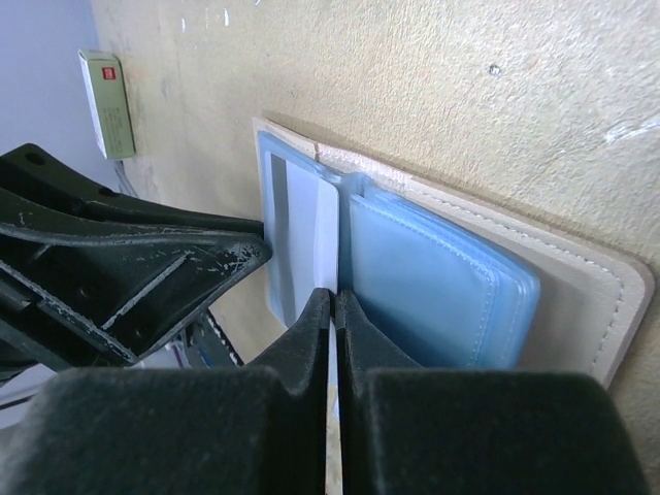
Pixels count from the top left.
In the comparison between the spot at (494, 169) and the spot at (92, 266), the closer to the camera is the spot at (494, 169).
Measured from the camera, the spot at (583, 54) is 0.070 m away.
Measured from the camera, the spot at (615, 173) is 0.070 m away.
The real-world distance between the spot at (92, 266) and the spot at (583, 54) is approximately 0.184 m.
Relative to the camera, the spot at (80, 103) is deeper than the spot at (38, 332) by 0.418 m.
